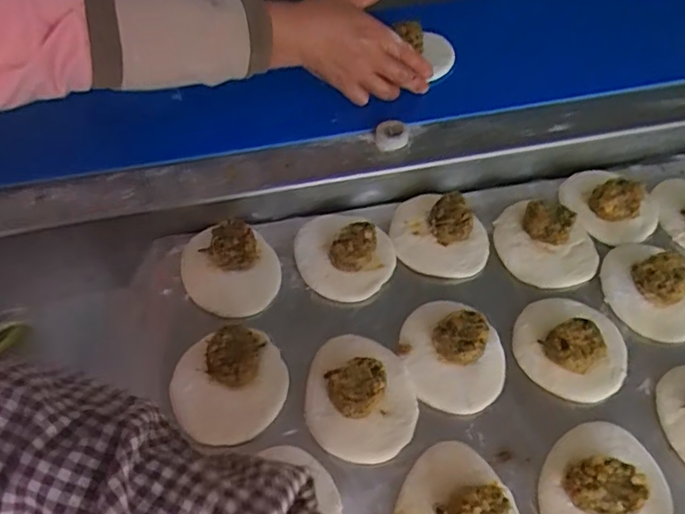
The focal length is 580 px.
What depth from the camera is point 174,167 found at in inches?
21.16

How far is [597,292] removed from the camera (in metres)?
0.501

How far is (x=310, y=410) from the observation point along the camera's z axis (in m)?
0.421

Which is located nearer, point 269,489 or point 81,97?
point 269,489

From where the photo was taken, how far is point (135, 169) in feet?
1.731

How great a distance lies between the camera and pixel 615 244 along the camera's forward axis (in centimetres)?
53.1

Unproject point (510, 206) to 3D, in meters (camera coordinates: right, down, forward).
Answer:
(0.165, -0.050, 0.570)

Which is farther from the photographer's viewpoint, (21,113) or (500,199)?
(500,199)

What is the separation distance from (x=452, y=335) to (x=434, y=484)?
0.347 feet

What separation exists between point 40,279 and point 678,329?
1.833 feet

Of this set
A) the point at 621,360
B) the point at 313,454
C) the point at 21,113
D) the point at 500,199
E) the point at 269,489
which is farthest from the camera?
the point at 500,199

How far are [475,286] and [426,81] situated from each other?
23.3 cm

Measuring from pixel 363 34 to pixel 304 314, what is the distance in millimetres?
282

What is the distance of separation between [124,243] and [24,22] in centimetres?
18.8

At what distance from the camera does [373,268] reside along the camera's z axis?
0.499 metres

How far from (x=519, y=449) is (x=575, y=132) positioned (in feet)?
1.110

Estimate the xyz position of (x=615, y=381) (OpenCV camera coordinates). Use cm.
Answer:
(21.1, 9.6, 44.7)

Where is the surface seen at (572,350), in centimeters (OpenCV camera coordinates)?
(17.2, 6.9, 43.2)

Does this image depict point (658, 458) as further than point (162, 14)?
No

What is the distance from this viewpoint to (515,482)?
400 mm

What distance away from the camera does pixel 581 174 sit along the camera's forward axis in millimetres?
588

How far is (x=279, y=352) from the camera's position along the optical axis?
1.467 feet

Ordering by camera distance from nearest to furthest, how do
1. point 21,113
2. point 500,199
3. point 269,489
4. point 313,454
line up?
point 269,489 < point 313,454 < point 21,113 < point 500,199
